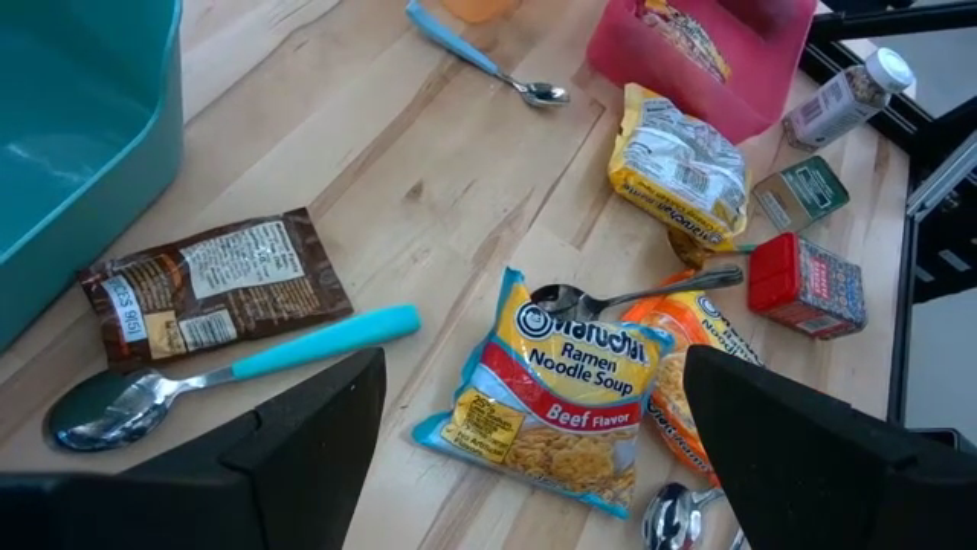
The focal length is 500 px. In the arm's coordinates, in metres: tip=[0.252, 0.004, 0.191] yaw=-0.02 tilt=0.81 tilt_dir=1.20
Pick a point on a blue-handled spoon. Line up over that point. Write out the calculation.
Blue-handled spoon: at (229, 375)
Going straight down, the gripper lands at: (390, 441)
Offset right in the picture ~ -0.090 m
Offset up in the picture ~ 0.029 m
Picture right, in the arm's axes = (cos(yaw), sin(yaw)) = (cos(-0.02), sin(-0.02)) = (1.000, -0.020)
Picture up, in the arm's axes = (-sin(yaw), cos(yaw)) = (0.020, 1.000)
Move = offset right * picture right + offset up * picture up = -0.090 * (1.000, -0.020) + 0.029 * (0.020, 1.000) = (-0.089, 0.031) m
Goal = tip + move = (0.252, 0.004) + (-0.089, 0.031) = (0.163, 0.035) m
Length of the move = sqrt((-0.089)**2 + 0.031**2) = 0.094 m
Lined up before the move (within 0.02 m)? 0.094 >= 0.02, so no
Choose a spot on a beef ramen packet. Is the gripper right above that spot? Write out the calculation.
Beef ramen packet: at (557, 381)
Going straight down, the gripper lands at: (390, 441)
Offset right in the picture ~ 0.081 m
Offset up in the picture ~ 0.030 m
Picture right, in the arm's axes = (cos(yaw), sin(yaw)) = (cos(-0.02), sin(-0.02)) = (1.000, -0.020)
Picture up, in the arm's axes = (-sin(yaw), cos(yaw)) = (0.020, 1.000)
Move = offset right * picture right + offset up * picture up = 0.081 * (1.000, -0.020) + 0.030 * (0.020, 1.000) = (0.082, 0.028) m
Goal = tip + move = (0.252, 0.004) + (0.082, 0.028) = (0.334, 0.032) m
Length of the move = sqrt(0.082**2 + 0.028**2) = 0.087 m
Lined up (within 0.02 m)? 0.087 >= 0.02, so no
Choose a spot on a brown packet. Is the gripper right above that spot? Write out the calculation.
Brown packet: at (206, 287)
Going straight down, the gripper lands at: (390, 441)
Offset right in the picture ~ -0.110 m
Offset up in the picture ~ 0.075 m
Picture right, in the arm's axes = (cos(yaw), sin(yaw)) = (cos(-0.02), sin(-0.02)) = (1.000, -0.020)
Picture up, in the arm's axes = (-sin(yaw), cos(yaw)) = (0.020, 1.000)
Move = offset right * picture right + offset up * picture up = -0.110 * (1.000, -0.020) + 0.075 * (0.020, 1.000) = (-0.108, 0.077) m
Goal = tip + move = (0.252, 0.004) + (-0.108, 0.077) = (0.144, 0.081) m
Length of the move = sqrt((-0.108)**2 + 0.077**2) = 0.133 m
Lined up (within 0.02 m)? 0.133 >= 0.02, so no
